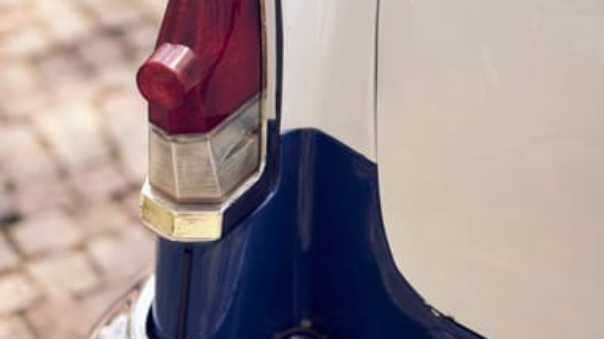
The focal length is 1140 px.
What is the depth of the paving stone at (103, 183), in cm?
321.1
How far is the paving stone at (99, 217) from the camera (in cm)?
309.2
